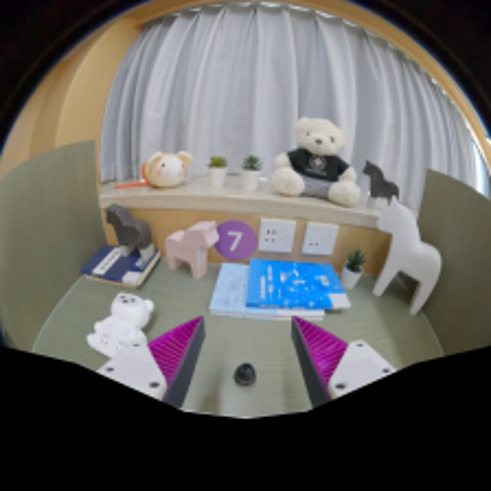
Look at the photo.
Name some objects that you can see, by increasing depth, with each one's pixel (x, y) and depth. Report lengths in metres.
- small black round object: [244, 375]; 0.223 m
- white teddy bear: [130, 312]; 0.285 m
- pink horse figurine: [191, 246]; 0.430 m
- dark gray horse figurine: [132, 233]; 0.434 m
- blue book: [272, 283]; 0.437 m
- light blue book: [231, 286]; 0.439 m
- blue book: [108, 264]; 0.441 m
- dark gray horse figurine: [380, 187]; 0.460 m
- small potted plant: [351, 270]; 0.461 m
- round plush toy: [312, 169]; 0.472 m
- white wall socket: [318, 237]; 0.473 m
- round plush toy: [165, 169]; 0.476 m
- white wall socket: [275, 235]; 0.482 m
- small potted plant: [253, 165]; 0.499 m
- small potted plant: [218, 165]; 0.548 m

